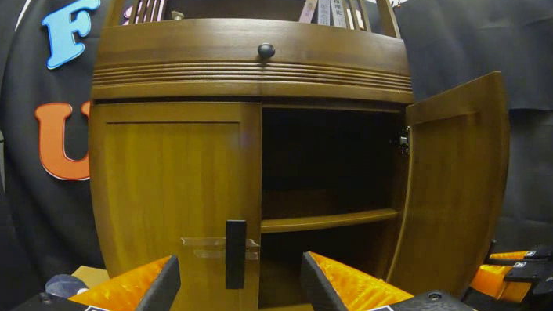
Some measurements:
**Question:** Please give distance of the round knob located at (265, 51) from the surface at (409, 128).
**Answer:** Close to 0.298 m.

**Question:** Please give distance of the surface at (95, 156) from the surface at (364, 307).
**Answer:** Close to 0.384 m.

**Question:** Please give distance of the surface at (132, 286) from the surface at (376, 47).
**Answer:** Close to 0.477 m.

**Question:** Please give distance of the surface at (125, 277) from the surface at (249, 26).
**Answer:** Close to 0.388 m.

**Question:** Give me the depth of the round knob located at (265, 51).
**Answer:** 0.333 m.

**Question:** which of the surface at (376, 47) and the surface at (125, 277) does the camera see from farther away
**Answer:** The surface at (376, 47) is further away.

**Question:** the surface at (95, 156) further than 0.6 m from cam
(Y/N)
**Answer:** N

